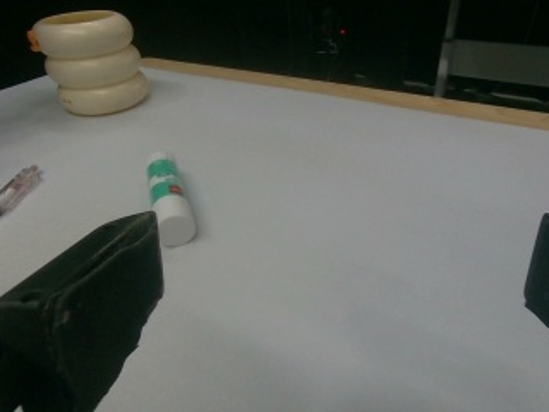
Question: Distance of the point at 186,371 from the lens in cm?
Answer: Looks like 18.4 cm.

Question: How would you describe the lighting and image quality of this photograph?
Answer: Dim, with a grainy, slightly soft image.

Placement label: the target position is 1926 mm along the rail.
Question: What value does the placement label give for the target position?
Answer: The placement label gives a target position of 1926 mm.

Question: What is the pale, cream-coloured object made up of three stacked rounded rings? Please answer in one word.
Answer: Cup

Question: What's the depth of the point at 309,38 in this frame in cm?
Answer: It's 165.5 cm away.

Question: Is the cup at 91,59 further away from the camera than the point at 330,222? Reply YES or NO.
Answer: YES

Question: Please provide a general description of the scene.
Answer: A pale work surface with a light brown edge holds a few small items on its left side, while much of the remaining surface is empty. Dark gripper fingers are visible at the left and right edges of the photo. The area beyond the surface is mostly dark.

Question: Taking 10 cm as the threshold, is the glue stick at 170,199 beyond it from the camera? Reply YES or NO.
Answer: YES

